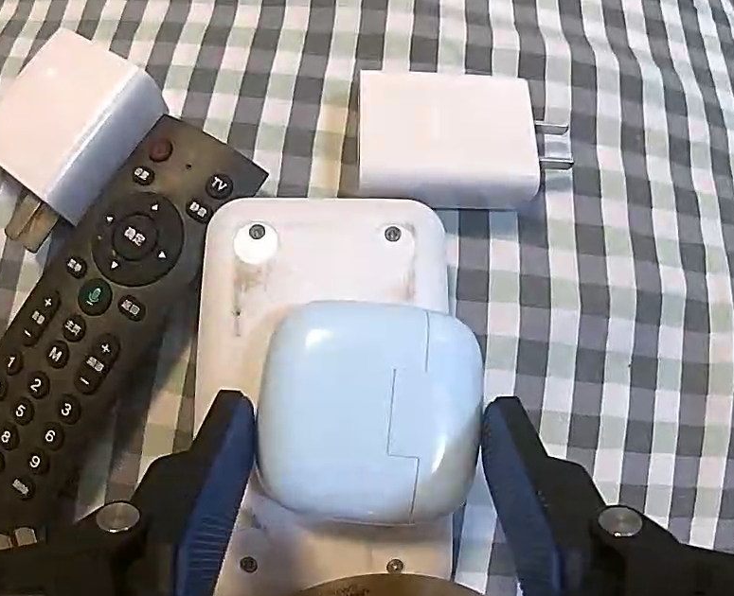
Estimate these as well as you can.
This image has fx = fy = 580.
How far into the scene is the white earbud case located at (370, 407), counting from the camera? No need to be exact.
5 in.
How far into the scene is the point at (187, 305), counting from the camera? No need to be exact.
7 in.
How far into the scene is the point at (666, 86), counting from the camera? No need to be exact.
7 in.
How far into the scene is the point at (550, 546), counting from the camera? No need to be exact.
3 in.
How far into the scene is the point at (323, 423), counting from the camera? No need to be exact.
5 in.
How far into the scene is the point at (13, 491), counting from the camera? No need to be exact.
5 in.
